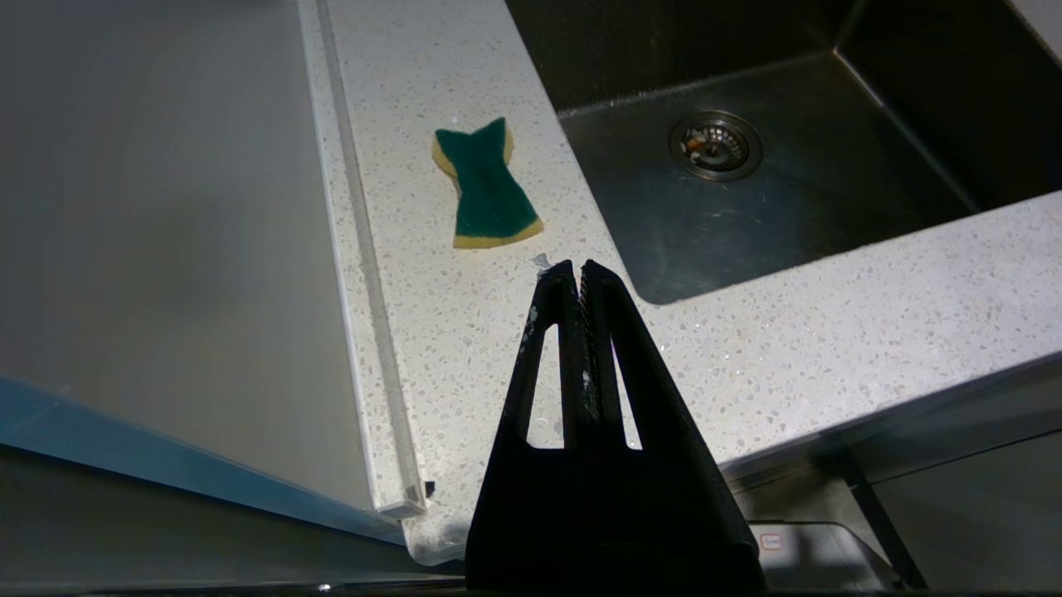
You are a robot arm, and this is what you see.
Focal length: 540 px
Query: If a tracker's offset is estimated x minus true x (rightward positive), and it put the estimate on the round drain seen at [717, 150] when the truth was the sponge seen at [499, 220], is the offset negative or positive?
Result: positive
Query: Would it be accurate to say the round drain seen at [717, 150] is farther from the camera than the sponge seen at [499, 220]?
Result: yes
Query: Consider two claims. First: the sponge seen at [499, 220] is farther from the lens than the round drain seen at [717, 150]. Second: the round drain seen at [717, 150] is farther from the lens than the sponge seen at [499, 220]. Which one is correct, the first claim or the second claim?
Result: the second claim
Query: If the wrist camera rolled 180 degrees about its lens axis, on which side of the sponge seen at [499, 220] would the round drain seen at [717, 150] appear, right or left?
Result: left
